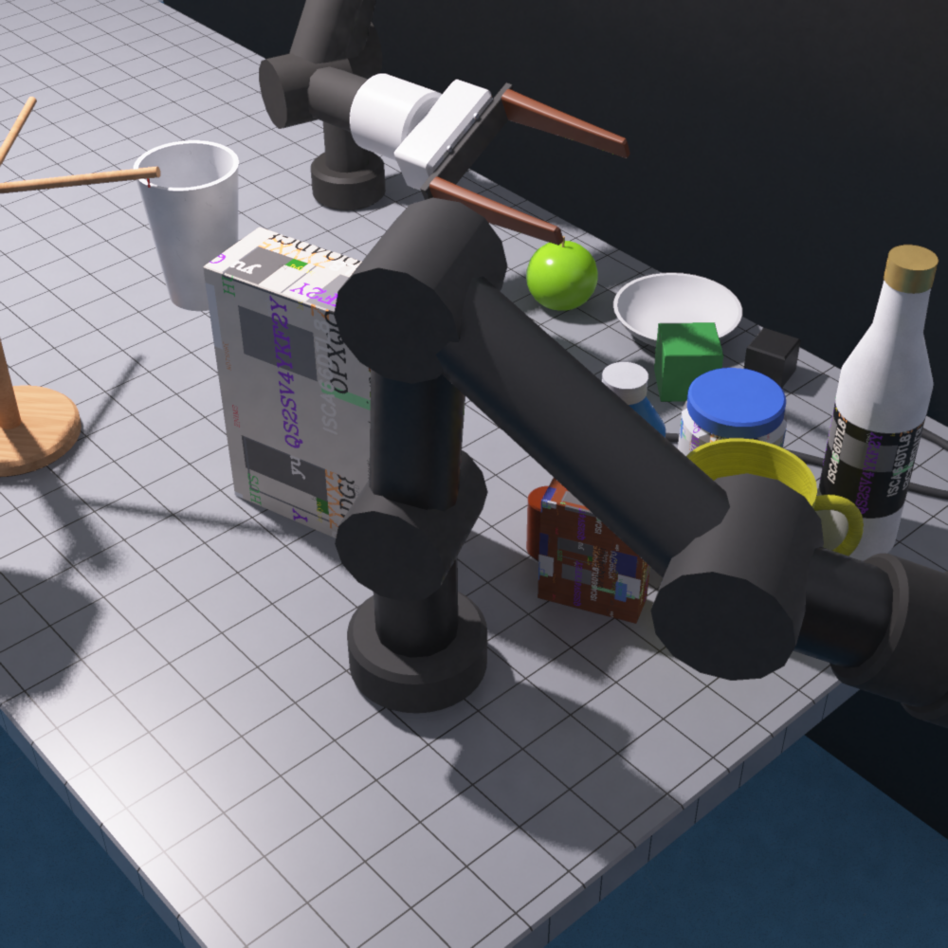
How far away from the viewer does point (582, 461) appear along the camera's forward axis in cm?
71.9

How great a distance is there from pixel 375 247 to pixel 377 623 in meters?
0.272

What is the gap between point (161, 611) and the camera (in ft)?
3.299

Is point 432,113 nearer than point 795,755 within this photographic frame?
Yes

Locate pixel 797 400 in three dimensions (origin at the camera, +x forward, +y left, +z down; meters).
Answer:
(1.189, -0.262, -0.059)

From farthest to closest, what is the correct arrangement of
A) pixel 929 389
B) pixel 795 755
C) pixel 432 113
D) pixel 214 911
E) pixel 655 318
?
1. pixel 795 755
2. pixel 655 318
3. pixel 432 113
4. pixel 929 389
5. pixel 214 911

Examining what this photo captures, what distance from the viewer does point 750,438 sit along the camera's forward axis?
1.016 meters

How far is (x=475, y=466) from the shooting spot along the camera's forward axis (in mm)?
890

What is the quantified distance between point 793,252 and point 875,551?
0.606m

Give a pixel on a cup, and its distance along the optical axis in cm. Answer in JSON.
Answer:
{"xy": [191, 213], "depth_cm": 99.6}

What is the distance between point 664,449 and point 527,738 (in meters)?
0.274

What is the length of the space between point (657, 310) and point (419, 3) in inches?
30.54

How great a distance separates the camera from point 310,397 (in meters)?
0.988

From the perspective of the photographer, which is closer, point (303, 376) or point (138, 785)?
point (138, 785)

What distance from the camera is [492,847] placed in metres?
0.857

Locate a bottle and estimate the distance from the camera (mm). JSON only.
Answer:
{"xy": [881, 409], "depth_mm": 959}

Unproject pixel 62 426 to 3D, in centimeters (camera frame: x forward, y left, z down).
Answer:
(114.2, 32.0, -3.7)

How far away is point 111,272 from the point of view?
1.340 metres

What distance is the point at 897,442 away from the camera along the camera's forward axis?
0.975 m
